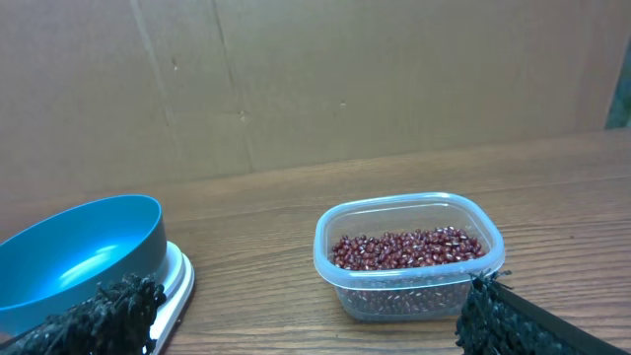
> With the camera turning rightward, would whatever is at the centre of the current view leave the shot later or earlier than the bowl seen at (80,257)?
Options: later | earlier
later
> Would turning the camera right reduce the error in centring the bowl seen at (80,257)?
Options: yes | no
no
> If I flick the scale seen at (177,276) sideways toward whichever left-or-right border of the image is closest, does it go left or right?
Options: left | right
left
